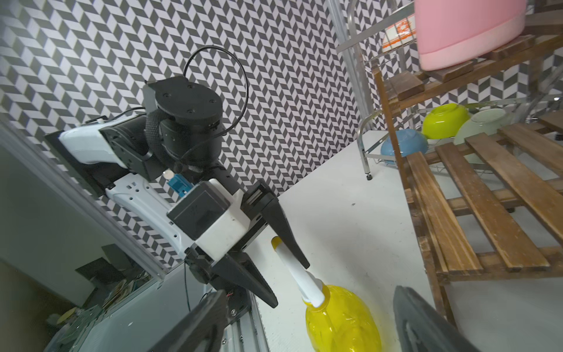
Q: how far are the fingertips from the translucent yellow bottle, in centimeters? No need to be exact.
18
